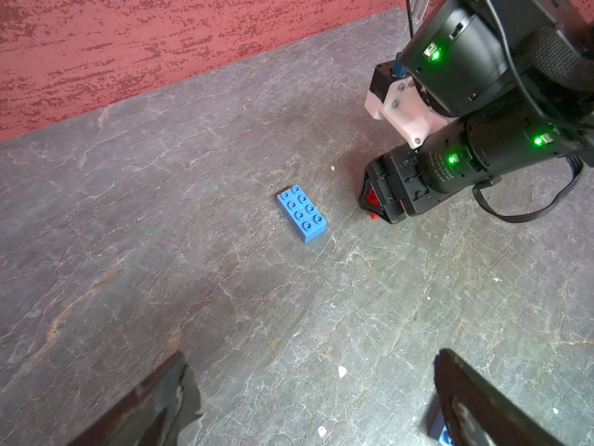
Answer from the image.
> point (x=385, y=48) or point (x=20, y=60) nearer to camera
Point (x=20, y=60).
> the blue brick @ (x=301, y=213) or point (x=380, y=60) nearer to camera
The blue brick @ (x=301, y=213).
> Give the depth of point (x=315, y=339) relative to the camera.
25.8 centimetres.
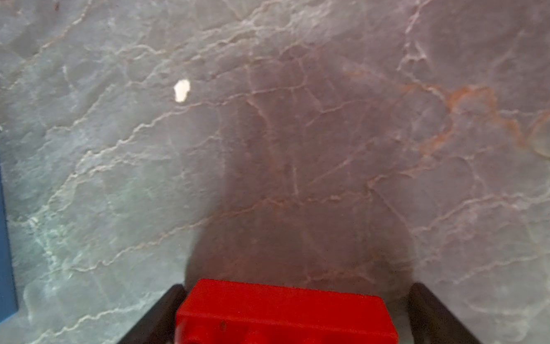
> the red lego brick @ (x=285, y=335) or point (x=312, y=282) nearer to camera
The red lego brick @ (x=285, y=335).
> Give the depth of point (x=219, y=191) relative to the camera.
10.0 centimetres.
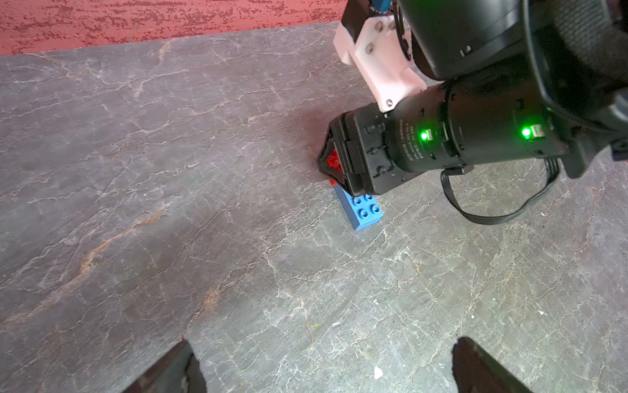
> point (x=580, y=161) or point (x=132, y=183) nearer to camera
Point (x=580, y=161).
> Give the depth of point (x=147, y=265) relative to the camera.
25.1 centimetres.
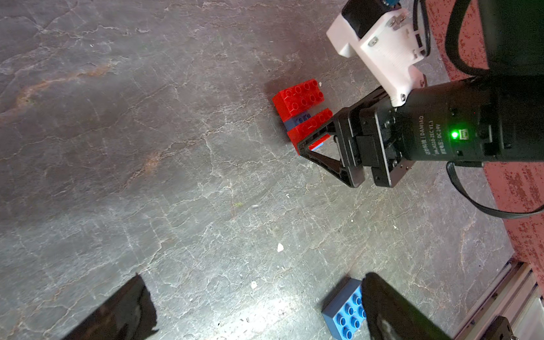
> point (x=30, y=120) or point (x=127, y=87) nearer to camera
Point (x=30, y=120).
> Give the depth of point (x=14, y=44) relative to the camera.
17.0 centimetres.
